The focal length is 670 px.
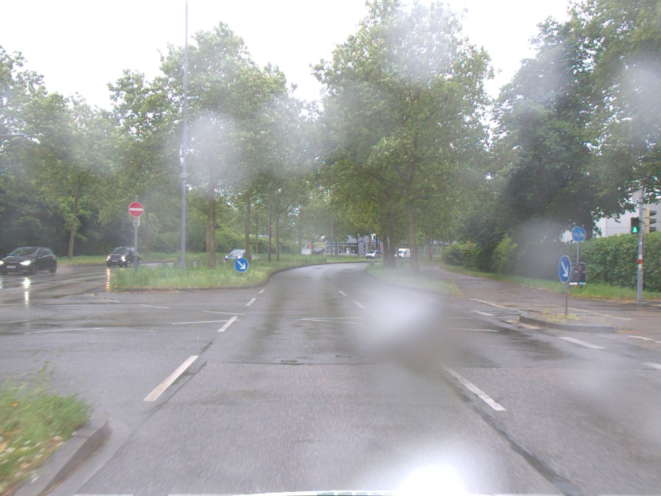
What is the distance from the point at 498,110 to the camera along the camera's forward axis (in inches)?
1696

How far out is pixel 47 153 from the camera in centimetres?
4210

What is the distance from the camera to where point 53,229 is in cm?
5888

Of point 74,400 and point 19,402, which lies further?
point 19,402

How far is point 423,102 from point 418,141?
2.09 m

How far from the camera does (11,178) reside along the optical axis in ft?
145

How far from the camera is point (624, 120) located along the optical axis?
32366 millimetres

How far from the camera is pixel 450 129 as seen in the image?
36474mm

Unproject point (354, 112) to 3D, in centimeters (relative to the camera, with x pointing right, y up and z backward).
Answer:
(121, 643, -3313)

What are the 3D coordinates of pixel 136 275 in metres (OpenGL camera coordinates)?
(-7.51, -1.00, -25.79)

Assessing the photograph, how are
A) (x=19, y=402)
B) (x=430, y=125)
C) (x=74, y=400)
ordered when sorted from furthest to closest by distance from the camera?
(x=430, y=125) → (x=19, y=402) → (x=74, y=400)

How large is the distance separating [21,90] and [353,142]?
20.9 meters

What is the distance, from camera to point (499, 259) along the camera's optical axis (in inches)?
2141

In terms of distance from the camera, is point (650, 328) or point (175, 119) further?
point (175, 119)

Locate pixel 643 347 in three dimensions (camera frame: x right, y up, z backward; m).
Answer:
(5.37, -1.63, -11.44)

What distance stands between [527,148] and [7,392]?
114 ft

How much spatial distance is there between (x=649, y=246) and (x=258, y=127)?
18.5 meters

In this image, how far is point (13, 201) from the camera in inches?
2133

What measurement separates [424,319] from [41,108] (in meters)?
33.2

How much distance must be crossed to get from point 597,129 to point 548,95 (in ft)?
16.0

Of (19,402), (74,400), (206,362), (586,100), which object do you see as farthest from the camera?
(586,100)

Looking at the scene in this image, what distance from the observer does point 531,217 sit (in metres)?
37.6

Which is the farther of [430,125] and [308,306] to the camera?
[430,125]
